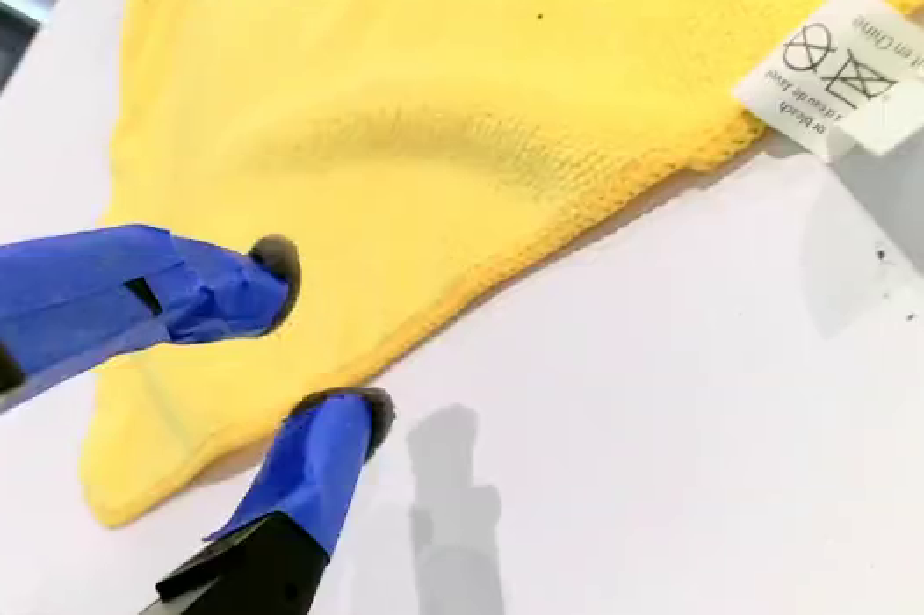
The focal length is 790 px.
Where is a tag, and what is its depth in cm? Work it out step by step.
Position in the image: (851, 65)
Edges: (798, 27), (867, 107)
Size in the image = sqrt((867 - 798)^2 + (107 - 27)^2) = 106 px
Actual size ≈ 1.5 cm
Distance = focal length * actual size / size in the image = 790 * 1.5 / 106 = 11.2 cm
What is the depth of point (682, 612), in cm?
11.8
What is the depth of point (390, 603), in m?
0.162
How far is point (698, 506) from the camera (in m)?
0.121
